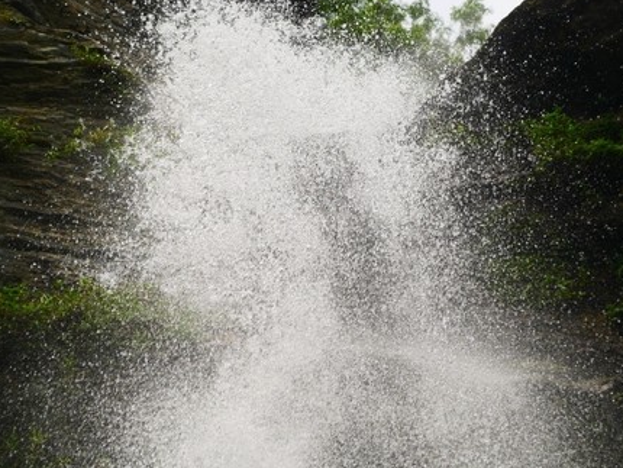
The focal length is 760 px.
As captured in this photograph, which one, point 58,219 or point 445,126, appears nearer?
point 58,219

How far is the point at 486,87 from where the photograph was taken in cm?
1571

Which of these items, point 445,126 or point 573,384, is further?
point 445,126

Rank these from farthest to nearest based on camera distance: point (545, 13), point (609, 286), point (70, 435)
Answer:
point (545, 13) > point (609, 286) > point (70, 435)

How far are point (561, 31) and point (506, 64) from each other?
4.47 feet

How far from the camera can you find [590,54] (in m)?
14.1

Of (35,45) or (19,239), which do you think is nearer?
(19,239)

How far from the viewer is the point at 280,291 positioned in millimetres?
11329

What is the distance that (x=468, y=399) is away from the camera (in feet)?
30.1

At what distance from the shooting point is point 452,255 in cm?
1297

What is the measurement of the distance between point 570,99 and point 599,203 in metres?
3.07

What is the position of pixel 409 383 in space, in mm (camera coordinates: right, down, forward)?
(1211, 1847, 9332)

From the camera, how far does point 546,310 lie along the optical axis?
11.5 metres

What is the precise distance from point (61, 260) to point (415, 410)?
4.82 meters

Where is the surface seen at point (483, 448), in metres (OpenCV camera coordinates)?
(1.97, 2.46, 8.58)

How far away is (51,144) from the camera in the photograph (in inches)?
442

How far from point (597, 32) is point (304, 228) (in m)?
6.67

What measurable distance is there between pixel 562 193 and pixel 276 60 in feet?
28.5

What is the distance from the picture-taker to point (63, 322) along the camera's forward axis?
888cm

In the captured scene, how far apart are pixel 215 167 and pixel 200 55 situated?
4.99 meters

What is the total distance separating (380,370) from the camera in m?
9.50

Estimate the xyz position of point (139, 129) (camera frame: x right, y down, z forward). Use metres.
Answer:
(-2.77, -1.69, 12.49)

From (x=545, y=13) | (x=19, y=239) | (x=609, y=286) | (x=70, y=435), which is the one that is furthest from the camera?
(x=545, y=13)
